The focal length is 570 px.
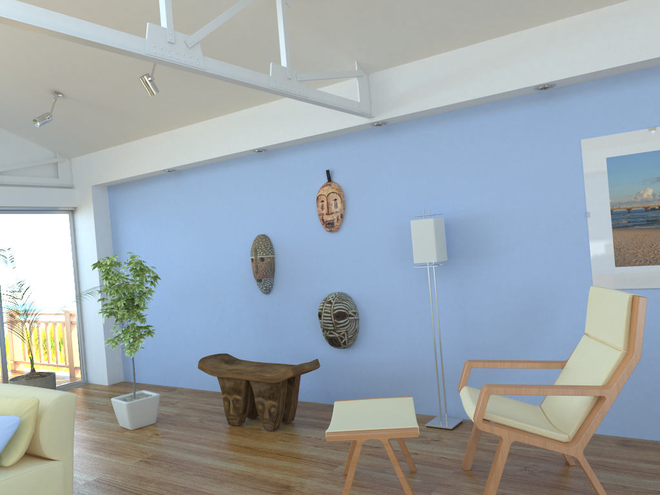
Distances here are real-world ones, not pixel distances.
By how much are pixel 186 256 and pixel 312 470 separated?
2952mm

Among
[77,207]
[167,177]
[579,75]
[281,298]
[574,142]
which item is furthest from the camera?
[77,207]

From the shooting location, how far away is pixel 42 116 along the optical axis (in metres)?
4.98

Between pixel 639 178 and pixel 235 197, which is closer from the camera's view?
pixel 639 178

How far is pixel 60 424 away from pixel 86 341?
12.1 feet

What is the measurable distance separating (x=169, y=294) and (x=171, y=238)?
0.58 metres

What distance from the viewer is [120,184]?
6.30 metres

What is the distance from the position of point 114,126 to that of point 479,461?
14.5 ft

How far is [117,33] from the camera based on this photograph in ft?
8.08

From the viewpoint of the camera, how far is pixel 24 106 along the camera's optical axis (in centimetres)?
538

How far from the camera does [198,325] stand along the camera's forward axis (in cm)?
567

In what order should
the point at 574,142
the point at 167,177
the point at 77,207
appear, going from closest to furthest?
1. the point at 574,142
2. the point at 167,177
3. the point at 77,207

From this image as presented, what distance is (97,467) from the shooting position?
12.3 ft

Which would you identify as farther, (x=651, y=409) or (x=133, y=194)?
(x=133, y=194)

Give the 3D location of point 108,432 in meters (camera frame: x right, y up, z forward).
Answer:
(-1.75, -1.46, 4.52)

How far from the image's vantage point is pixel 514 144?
3.80 meters

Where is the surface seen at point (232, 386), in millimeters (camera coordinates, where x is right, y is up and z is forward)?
(-744, -1066, 4385)

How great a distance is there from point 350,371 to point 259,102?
2.35m

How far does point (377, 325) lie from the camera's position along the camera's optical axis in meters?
4.49

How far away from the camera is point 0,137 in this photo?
19.4 feet

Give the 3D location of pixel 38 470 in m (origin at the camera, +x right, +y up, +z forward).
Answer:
(-1.47, -1.13, 2.89)

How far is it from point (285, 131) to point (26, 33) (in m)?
2.05

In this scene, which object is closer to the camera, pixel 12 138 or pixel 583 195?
pixel 583 195
